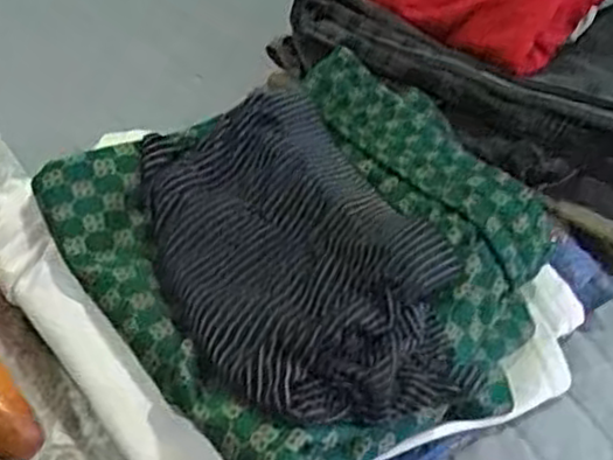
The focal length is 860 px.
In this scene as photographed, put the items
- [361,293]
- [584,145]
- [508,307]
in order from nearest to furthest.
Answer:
1. [361,293]
2. [508,307]
3. [584,145]

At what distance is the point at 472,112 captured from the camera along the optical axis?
652 mm

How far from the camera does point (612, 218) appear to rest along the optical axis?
2.049ft

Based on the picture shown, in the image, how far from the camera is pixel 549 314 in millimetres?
541

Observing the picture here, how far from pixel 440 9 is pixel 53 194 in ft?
1.196

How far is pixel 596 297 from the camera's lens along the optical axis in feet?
1.907

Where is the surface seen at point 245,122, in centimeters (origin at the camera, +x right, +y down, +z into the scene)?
(-4.0, -7.2, 57.0)

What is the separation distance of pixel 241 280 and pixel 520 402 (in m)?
0.181

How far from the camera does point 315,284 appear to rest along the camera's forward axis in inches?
18.80

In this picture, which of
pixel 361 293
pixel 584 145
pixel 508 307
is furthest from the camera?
pixel 584 145

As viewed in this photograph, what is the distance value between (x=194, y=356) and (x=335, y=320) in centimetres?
7.6

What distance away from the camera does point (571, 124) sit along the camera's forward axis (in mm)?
628

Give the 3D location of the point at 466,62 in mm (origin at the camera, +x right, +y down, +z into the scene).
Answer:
(126, -132, 680)

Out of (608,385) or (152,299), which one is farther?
(608,385)

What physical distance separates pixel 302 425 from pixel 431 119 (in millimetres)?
263

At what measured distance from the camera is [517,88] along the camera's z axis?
644 mm

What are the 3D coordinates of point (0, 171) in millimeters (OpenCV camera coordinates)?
(-234, -45, 656)

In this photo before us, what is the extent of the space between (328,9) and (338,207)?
25.6 centimetres

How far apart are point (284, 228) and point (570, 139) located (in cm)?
24.1

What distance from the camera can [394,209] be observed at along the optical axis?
20.50 inches

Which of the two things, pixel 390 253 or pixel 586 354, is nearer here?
pixel 390 253

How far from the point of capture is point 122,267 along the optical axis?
502 mm
